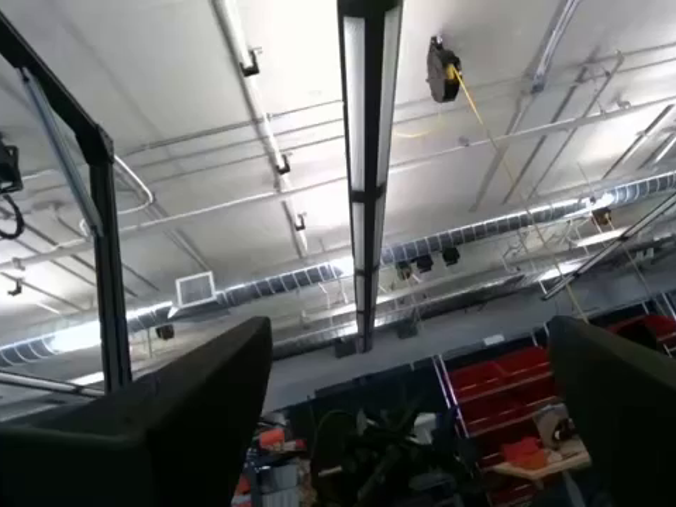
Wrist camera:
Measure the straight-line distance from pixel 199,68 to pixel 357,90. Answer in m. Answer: 0.89 m
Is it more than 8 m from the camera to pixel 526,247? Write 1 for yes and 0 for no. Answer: 0
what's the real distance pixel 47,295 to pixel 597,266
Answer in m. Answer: 5.44 m
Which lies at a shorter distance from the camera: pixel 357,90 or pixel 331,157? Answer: pixel 357,90
